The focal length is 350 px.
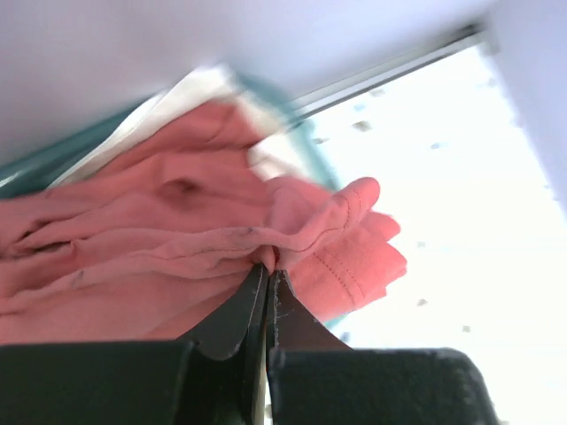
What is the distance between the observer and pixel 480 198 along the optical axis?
51.5 cm

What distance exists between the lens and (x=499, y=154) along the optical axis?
0.54 m

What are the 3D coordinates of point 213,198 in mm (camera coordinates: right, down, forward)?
(-66, -15, 302)

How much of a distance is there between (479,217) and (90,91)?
50.9 cm

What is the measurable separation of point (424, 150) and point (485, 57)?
0.20 metres

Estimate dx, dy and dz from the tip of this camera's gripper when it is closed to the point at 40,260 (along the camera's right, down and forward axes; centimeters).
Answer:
(-16.2, 0.7, 8.5)

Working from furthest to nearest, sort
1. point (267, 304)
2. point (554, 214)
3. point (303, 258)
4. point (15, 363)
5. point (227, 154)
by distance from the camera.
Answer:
point (554, 214), point (227, 154), point (303, 258), point (267, 304), point (15, 363)

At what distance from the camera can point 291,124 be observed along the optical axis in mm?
401

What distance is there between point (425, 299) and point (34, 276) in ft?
1.41

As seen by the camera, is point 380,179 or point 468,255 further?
point 468,255

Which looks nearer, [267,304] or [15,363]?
[15,363]

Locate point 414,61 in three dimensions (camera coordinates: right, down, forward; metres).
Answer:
(0.185, -0.229, 0.509)

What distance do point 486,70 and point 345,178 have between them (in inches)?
12.60

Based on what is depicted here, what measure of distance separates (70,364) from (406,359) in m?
0.03

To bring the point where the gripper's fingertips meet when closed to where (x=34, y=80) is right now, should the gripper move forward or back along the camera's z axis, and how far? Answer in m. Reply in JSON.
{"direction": "forward", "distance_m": 0.050}

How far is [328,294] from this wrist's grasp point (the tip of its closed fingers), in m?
0.03

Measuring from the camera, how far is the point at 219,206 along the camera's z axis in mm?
297

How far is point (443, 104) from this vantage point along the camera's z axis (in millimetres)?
513

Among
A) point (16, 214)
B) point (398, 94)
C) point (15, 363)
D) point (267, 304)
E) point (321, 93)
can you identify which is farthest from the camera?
point (398, 94)

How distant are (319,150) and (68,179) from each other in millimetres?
273

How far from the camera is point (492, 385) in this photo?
48.2 cm

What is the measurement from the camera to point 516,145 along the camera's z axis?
1.814 ft

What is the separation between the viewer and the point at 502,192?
53.1 centimetres

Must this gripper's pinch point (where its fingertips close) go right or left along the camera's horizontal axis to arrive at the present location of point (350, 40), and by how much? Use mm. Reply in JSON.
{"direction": "right", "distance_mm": 76}

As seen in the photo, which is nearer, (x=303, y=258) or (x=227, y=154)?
(x=303, y=258)

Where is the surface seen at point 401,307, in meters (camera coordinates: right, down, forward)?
(0.147, 0.121, 0.450)

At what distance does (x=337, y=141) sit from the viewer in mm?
448
